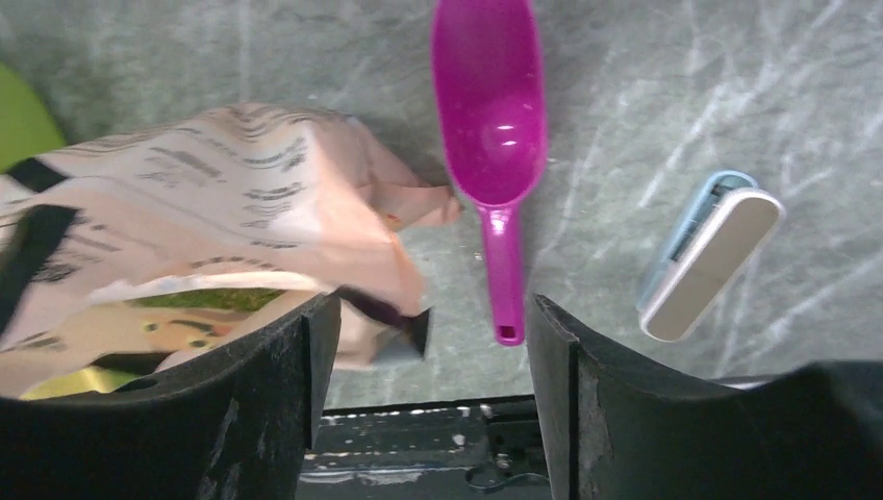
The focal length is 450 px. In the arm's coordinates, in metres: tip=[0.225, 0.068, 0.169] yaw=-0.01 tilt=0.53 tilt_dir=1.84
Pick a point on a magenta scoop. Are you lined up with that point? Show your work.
Magenta scoop: pixel (485, 36)
Going straight down, the gripper lands at: (474, 205)
Error right in the image ≈ 0.004 m
Error up in the image ≈ 0.089 m
Image right, in the arm's axes = (cos(yaw), sin(yaw)) = (cos(-0.01), sin(-0.01)) = (1.000, -0.010)
Image up, in the arm's axes = (-sin(yaw), cos(yaw)) = (0.010, 1.000)
Move = error right × image right + error up × image up = 0.004 × (1.000, -0.010) + 0.089 × (0.010, 1.000) = (0.005, 0.089) m
New position = tip + move = (0.225, 0.068) + (0.005, 0.089) = (0.230, 0.157) m
Distance to move = √(0.005² + 0.089²) = 0.089 m
Lined up (within 0.02 m)? 0.089 ≥ 0.02, so no
